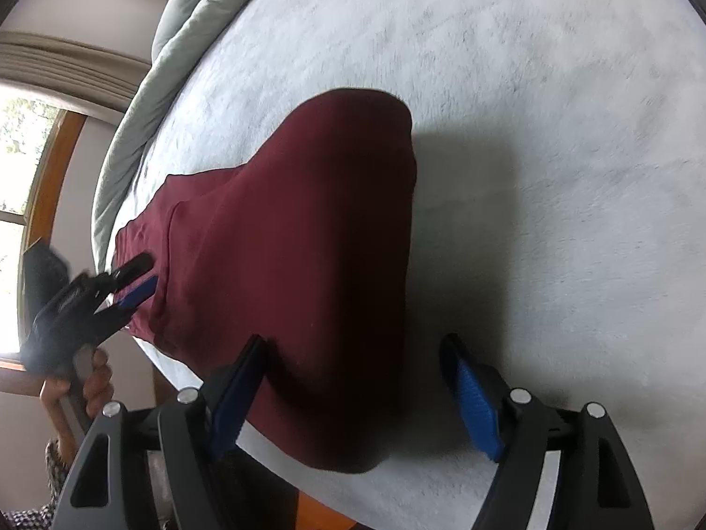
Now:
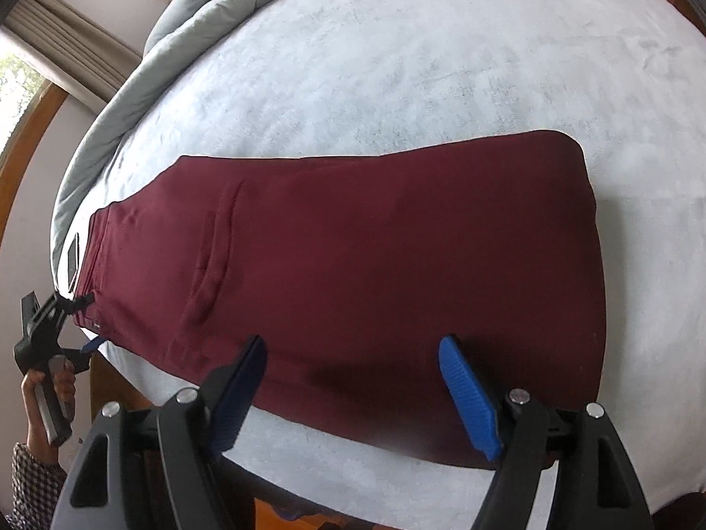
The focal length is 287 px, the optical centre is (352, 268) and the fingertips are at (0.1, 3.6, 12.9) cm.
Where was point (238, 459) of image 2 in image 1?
[262, 462]
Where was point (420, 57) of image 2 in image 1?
[411, 7]
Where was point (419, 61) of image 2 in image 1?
[411, 12]
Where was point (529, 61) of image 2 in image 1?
out of view
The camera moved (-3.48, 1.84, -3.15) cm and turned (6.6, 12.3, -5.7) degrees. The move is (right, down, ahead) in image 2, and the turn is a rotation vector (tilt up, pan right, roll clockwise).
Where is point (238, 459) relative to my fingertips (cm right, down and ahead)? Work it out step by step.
In image 1: (262, 462)
Lens distortion: noticeable, but triangulation still works here
With the camera's turn undone = (262, 462) rotated by (-6.6, -12.3, 5.7) degrees = (149, 525)
Parallax in x = 149 - 238 = -89 px
Pixels from centre = 149 - 352 = -203 px
Depth = (focal length * move right - pixels from centre * move ahead) / parallax = (287 * (-3.48) - (-203) * (-3.15)) / (-89) = (-998.76 - 639.45) / (-89) = -1638.21 / (-89) = 18.4 cm
Right of the camera: about -9.4 cm
Down from the camera: about 15.7 cm
Offset = (right, down, depth) - fingertips = (-9.4, 15.7, 18.4) - (0.1, 3.6, 12.9) = (-9.5, 12.1, 5.5) cm
Between the fingers? no
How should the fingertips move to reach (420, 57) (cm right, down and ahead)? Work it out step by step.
In image 1: (411, 7)
Lens distortion: too large to triangulate
Depth: about 21.2 cm
Right of the camera: about 6.5 cm
Down from the camera: about -20.1 cm
Offset = (right, down, depth) - fingertips = (6.5, -20.1, 21.2) - (0.1, 3.6, 12.9) = (6.4, -23.7, 8.3) cm
Between the fingers? no
